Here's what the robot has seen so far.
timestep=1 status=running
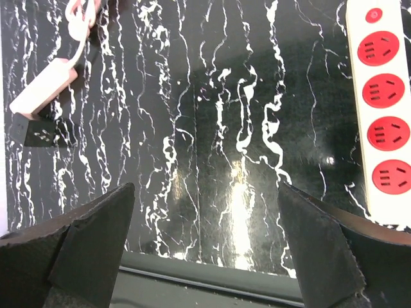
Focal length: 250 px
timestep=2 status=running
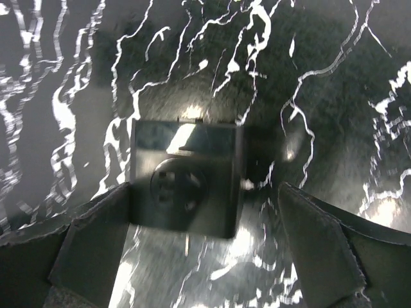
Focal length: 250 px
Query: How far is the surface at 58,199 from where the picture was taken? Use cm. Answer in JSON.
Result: {"answer_cm": 21.4}
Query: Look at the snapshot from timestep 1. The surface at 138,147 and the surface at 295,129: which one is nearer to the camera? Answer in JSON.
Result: {"answer": "surface at 295,129"}
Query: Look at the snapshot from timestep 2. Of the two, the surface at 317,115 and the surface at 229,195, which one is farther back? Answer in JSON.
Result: {"answer": "surface at 317,115"}
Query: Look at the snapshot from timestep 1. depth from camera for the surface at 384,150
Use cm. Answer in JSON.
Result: {"answer_cm": 25.6}
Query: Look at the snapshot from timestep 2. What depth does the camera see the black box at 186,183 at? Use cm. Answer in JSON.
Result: {"answer_cm": 12.5}
